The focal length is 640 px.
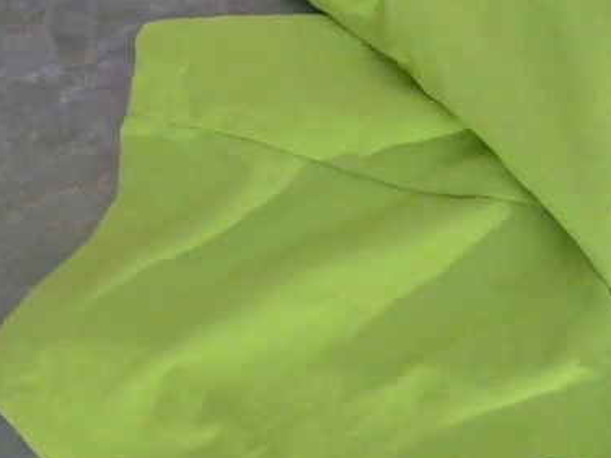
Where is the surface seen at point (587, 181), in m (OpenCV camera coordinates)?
(0.120, -0.020, 0.281)

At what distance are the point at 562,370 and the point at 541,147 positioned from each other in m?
0.10

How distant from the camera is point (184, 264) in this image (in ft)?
0.93

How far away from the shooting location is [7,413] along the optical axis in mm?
270

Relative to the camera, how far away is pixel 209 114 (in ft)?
0.96

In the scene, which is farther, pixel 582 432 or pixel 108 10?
pixel 108 10

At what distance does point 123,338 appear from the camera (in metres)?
0.28

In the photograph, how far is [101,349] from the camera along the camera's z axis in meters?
0.28

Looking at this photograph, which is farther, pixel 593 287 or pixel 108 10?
pixel 108 10

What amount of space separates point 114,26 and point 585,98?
21.4 cm

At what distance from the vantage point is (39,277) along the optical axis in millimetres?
286

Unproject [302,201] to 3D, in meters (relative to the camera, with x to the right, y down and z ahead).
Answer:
(-0.002, -0.012, 0.285)

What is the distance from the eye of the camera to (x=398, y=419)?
0.895ft

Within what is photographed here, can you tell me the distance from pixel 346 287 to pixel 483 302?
59 millimetres

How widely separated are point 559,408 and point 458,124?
0.13 m

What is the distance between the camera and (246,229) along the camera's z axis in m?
0.28

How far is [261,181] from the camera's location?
0.29 meters

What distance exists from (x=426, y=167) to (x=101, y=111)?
0.15 m

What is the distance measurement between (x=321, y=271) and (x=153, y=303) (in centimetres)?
7.6

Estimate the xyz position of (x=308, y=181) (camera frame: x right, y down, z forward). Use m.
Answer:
(0.001, -0.021, 0.286)

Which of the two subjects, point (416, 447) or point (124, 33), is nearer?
point (416, 447)
